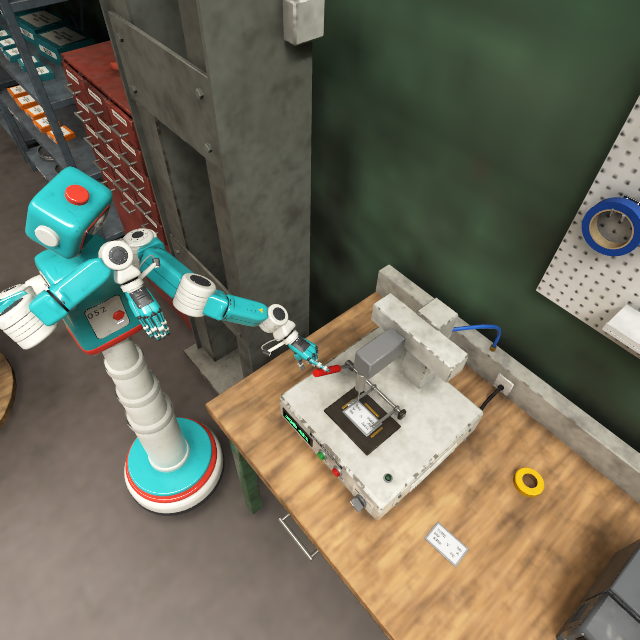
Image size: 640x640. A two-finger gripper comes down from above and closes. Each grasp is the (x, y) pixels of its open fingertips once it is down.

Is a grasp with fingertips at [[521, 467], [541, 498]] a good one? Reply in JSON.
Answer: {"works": true}

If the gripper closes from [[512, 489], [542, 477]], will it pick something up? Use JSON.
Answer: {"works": true}

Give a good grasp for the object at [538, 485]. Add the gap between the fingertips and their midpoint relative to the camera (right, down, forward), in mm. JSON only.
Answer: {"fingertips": [[512, 470], [542, 496]], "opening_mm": 90, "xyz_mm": [526, 413, 1251]}

